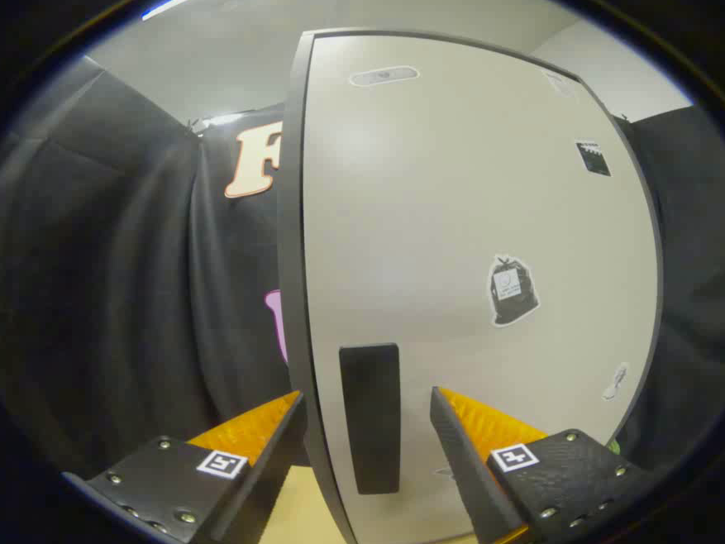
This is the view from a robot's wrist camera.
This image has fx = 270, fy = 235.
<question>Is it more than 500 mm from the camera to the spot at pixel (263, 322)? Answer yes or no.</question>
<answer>Yes</answer>
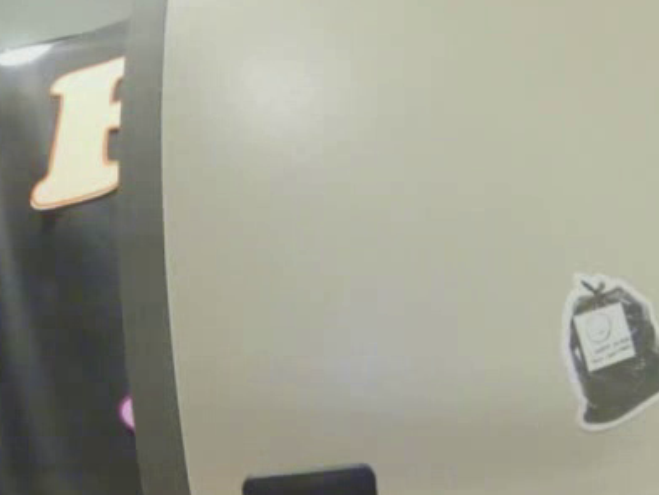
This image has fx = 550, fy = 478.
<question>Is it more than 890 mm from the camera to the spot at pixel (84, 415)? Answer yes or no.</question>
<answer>No</answer>
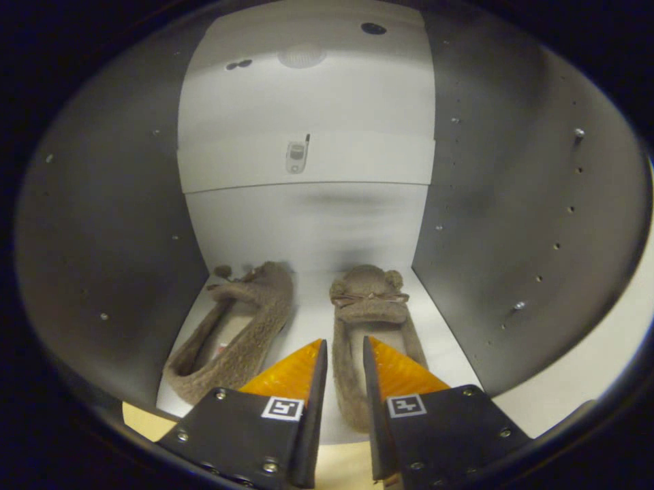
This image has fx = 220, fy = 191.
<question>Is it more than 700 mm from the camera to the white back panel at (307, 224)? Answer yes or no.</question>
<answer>No</answer>
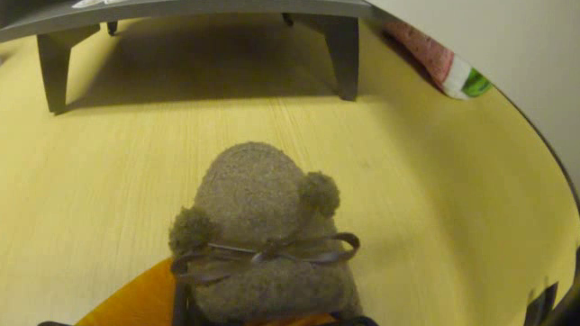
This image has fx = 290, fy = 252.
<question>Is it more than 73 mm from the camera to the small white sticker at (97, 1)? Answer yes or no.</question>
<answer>Yes</answer>
